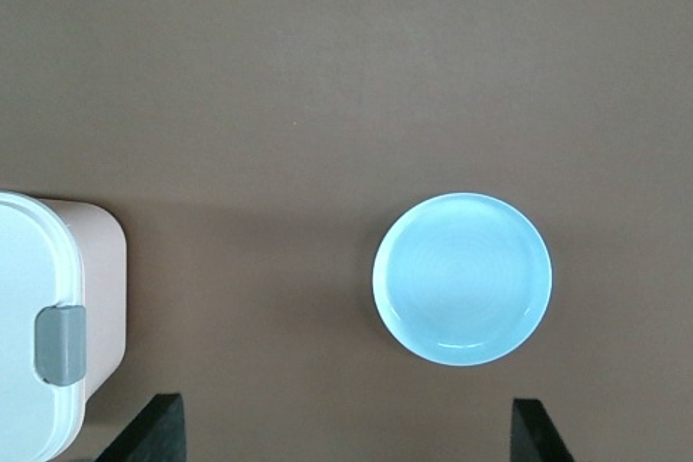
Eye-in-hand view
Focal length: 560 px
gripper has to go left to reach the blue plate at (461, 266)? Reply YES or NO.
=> NO
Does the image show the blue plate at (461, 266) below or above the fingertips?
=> above
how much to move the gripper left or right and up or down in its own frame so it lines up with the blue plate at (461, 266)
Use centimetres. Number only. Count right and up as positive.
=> 9.0, -5.1
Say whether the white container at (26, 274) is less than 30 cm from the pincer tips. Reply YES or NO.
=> NO
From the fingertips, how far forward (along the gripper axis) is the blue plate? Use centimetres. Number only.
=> 41.8
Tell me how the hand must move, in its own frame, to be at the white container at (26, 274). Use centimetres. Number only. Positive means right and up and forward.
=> -27.7, -2.5, 28.0
